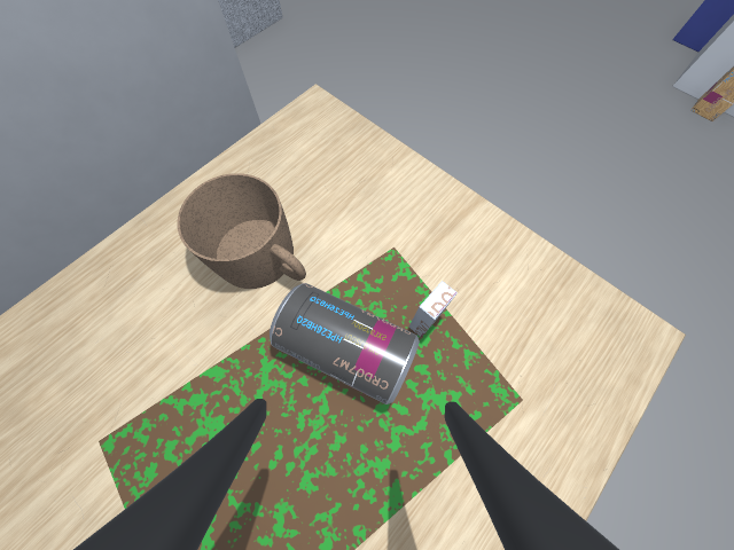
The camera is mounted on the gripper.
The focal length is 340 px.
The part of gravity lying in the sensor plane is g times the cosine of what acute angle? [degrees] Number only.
67
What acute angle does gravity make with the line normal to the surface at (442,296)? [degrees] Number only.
0
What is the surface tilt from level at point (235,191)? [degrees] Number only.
89
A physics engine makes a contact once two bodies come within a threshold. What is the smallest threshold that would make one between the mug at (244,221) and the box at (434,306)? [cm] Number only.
11
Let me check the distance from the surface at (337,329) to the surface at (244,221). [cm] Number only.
19
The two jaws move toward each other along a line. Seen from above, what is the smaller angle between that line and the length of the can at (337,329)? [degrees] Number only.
25
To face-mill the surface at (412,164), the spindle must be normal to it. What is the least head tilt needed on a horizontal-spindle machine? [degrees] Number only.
90
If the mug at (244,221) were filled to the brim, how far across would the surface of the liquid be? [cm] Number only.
9
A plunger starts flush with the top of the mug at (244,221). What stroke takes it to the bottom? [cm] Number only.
8
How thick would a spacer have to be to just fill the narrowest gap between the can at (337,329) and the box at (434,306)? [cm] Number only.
1
